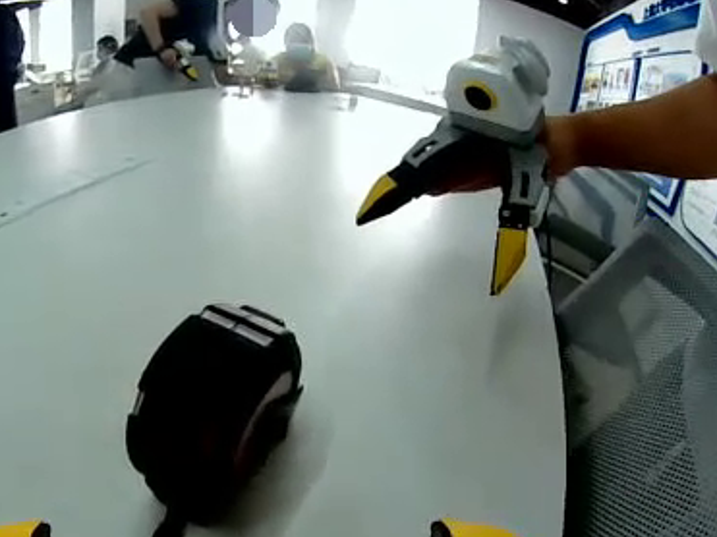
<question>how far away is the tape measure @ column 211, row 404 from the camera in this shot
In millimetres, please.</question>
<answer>It's roughly 128 mm from the lens.</answer>
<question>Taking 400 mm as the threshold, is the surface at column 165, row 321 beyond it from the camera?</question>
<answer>No</answer>
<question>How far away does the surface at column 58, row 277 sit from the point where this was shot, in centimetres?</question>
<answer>28.2 cm, roughly.</answer>
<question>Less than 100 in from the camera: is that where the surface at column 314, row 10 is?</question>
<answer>No</answer>
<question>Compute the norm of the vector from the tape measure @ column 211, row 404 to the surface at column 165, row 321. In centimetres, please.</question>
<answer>It's about 16.5 cm.</answer>
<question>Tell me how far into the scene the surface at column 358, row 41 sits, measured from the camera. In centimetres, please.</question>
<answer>Estimated at 487.4 cm.</answer>
